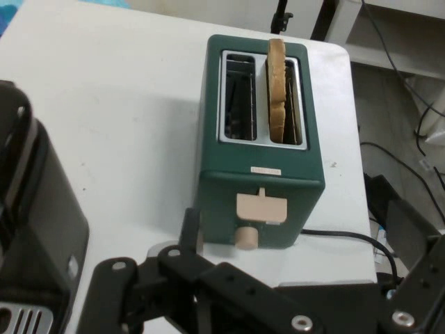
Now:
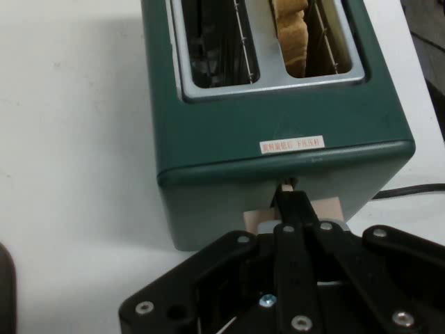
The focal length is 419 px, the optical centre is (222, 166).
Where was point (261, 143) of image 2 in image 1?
[251, 167]
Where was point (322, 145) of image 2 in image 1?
[280, 174]
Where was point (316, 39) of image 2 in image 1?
[289, 129]
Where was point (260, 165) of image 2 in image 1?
[249, 176]
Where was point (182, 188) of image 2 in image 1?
[210, 180]
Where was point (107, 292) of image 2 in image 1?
[141, 256]
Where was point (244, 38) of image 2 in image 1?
[252, 121]
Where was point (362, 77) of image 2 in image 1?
[305, 148]
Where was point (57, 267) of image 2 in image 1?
[114, 235]
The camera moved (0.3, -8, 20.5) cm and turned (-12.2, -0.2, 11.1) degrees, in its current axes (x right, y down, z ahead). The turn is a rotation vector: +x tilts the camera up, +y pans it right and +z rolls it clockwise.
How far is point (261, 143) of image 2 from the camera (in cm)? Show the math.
In image 1: (251, 167)
Lens distortion: small
With the camera's turn undone = (251, 167) rotated by (12.2, 0.2, -11.1) degrees = (244, 71)
Disparity in y = 71 - 143 = -72 px
Pixels from centre = 71 - 166 = -95 px
Depth = (focal length · move down - pixels from centre · move ahead) / disparity = (419 · (-8) - (-95) · 20.5) / (-72) = (-3352 - (-1947.5)) / (-72) = -1404.5 / (-72) = 19.5 cm
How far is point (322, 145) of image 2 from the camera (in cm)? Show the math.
In image 1: (280, 174)
Lens distortion: small
With the camera's turn undone = (280, 174) rotated by (12.2, 0.2, -11.1) degrees = (274, 72)
Disparity in y = 72 - 145 = -73 px
Pixels from centre = 72 - 166 = -94 px
Depth = (focal length · move down - pixels from centre · move ahead) / disparity = (419 · (-8) - (-94) · 20.5) / (-73) = (-3352 - (-1927)) / (-73) = -1425 / (-73) = 19.5 cm
